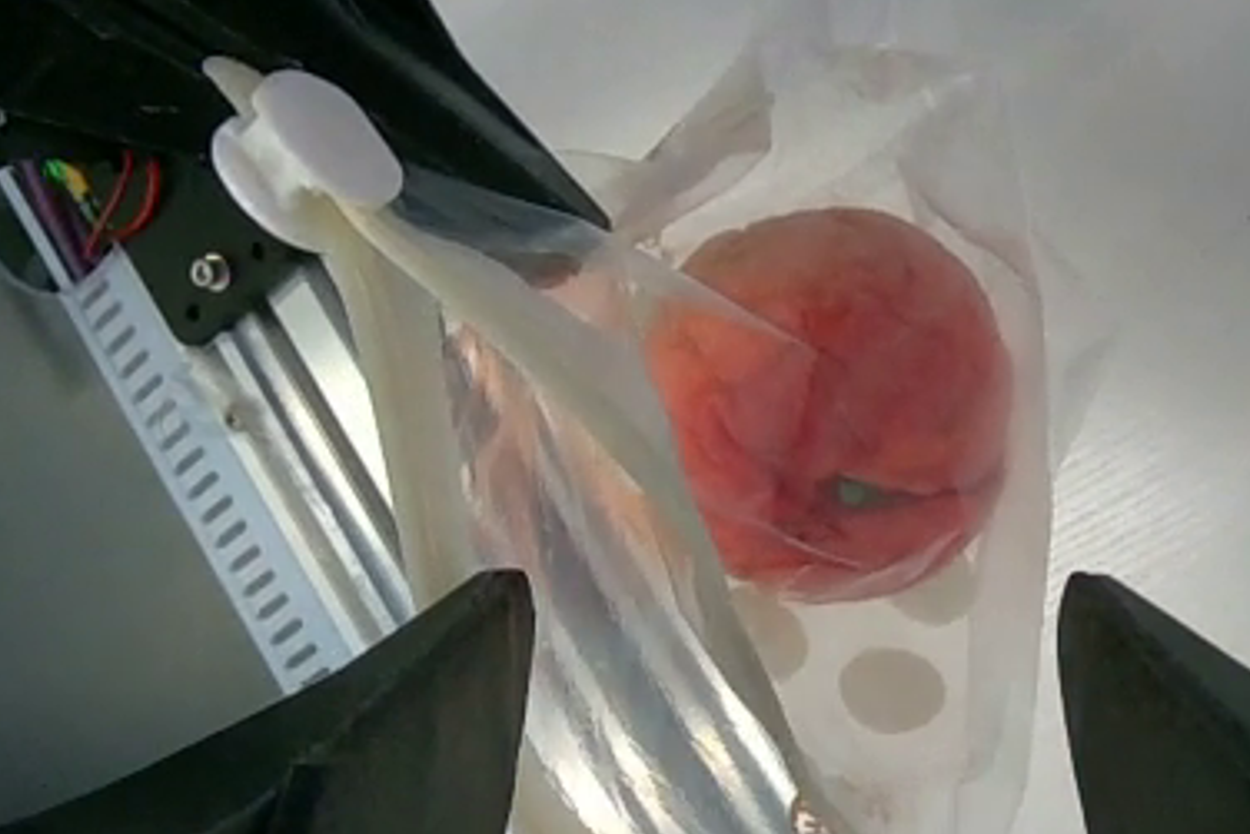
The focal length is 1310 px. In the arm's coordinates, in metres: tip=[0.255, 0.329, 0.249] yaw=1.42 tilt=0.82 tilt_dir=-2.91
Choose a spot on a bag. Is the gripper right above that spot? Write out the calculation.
Bag: at (779, 383)
Spot straight below the gripper: (1108, 402)
Error right in the picture ≈ -0.021 m
Error up in the picture ≈ 0.020 m
Picture right, in the arm's axes = (cos(yaw), sin(yaw)) = (cos(1.42), sin(1.42)) = (0.150, 0.989)
Picture up, in the arm's axes = (-sin(yaw), cos(yaw)) = (-0.989, 0.150)
Move = error right × picture right + error up × picture up = -0.021 × (0.150, 0.989) + 0.020 × (-0.989, 0.150) = (-0.023, -0.018) m
Goal = tip + move = (0.255, 0.329) + (-0.023, -0.018) = (0.232, 0.311) m
Distance to move = √((-0.023)² + (-0.018)²) = 0.029 m
Lined up (within 0.02 m)? 0.029 ≥ 0.02, so no
